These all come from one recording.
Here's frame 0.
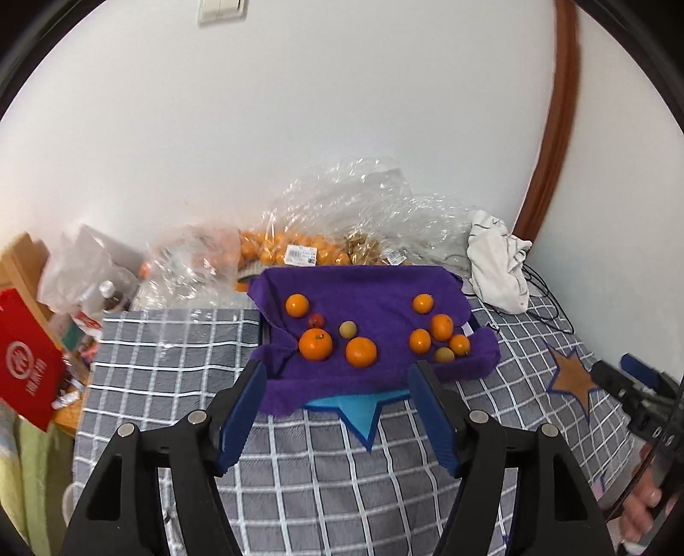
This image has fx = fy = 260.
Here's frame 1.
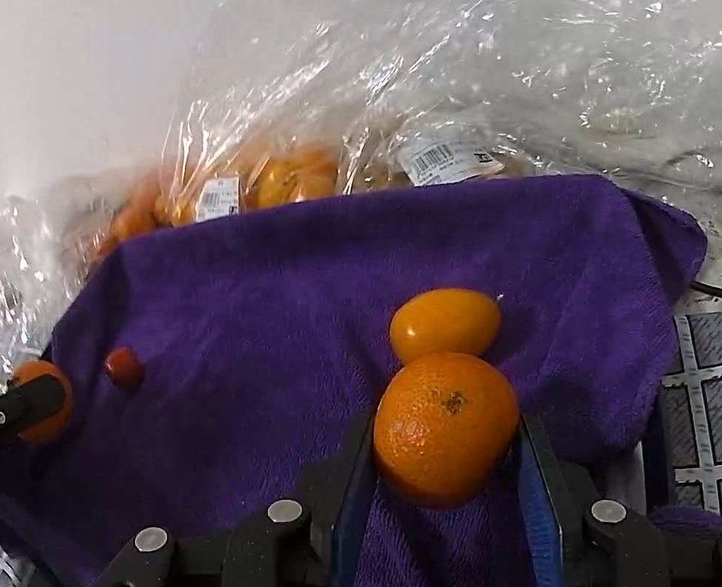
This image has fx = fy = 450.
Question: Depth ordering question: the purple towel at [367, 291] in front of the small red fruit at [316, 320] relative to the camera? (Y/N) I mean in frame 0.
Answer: N

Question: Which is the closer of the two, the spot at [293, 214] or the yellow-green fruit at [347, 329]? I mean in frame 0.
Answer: the yellow-green fruit at [347, 329]

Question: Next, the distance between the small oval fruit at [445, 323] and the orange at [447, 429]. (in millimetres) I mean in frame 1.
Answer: 64 mm

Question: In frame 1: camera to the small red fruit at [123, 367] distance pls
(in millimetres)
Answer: 222 mm

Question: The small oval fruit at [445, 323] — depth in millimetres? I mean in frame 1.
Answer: 156 mm

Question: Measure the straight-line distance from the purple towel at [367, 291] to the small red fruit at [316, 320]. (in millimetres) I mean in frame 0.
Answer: 122 mm

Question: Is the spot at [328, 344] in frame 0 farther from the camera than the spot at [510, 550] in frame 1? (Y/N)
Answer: Y

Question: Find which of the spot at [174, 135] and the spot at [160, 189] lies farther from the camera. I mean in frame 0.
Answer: the spot at [160, 189]

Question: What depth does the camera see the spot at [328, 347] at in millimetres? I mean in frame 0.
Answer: 327 mm

